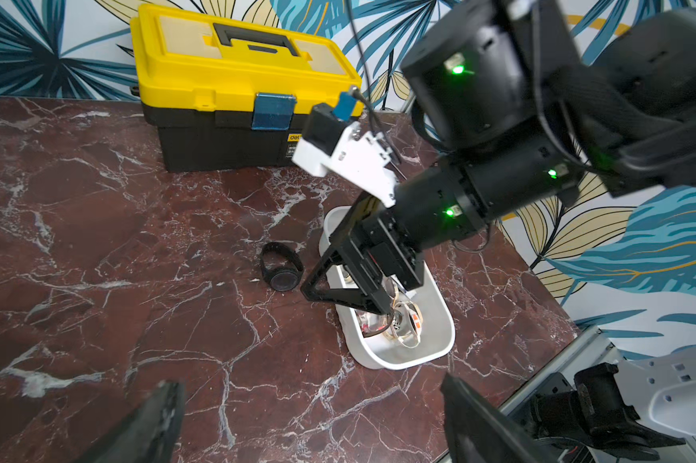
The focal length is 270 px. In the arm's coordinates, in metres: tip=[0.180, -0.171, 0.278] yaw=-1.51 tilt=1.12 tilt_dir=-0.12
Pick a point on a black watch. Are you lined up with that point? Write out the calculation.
Black watch: at (282, 277)
Going straight down, the gripper lands at: (231, 427)
Offset right in the picture ≈ 0.039 m
Offset up in the picture ≈ 0.168 m
Picture right, in the arm's axes = (cos(yaw), sin(yaw)) = (cos(-1.51), sin(-1.51)) = (0.061, -0.998)
Picture up, in the arm's axes = (-sin(yaw), cos(yaw)) = (0.998, 0.061)
Move = offset right × picture right + offset up × picture up = 0.039 × (0.061, -0.998) + 0.168 × (0.998, 0.061) = (0.170, -0.029) m
Goal = tip + move = (0.180, -0.171) + (0.170, -0.029) = (0.350, -0.200) m
Length of the move = √(0.170² + (-0.029)²) = 0.172 m
Lined up (within 0.02 m)? 0.172 ≥ 0.02, so no
